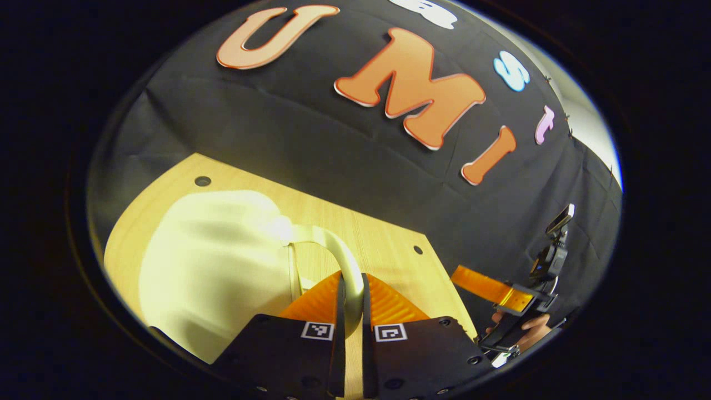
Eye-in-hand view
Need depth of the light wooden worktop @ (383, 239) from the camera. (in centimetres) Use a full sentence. In this image, the depth of the light wooden worktop @ (383, 239) is roughly 69.9 cm.
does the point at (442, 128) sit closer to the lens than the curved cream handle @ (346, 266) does No
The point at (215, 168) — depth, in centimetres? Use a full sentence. The point at (215, 168) lies at roughly 47.5 cm from the camera.
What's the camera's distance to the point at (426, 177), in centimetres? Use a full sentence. Along the camera's viewing axis, the point at (426, 177) is 62.4 cm out.
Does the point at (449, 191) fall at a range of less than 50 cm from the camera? No
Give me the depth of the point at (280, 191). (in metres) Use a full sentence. Looking through the camera, the point at (280, 191) is about 0.592 m away.
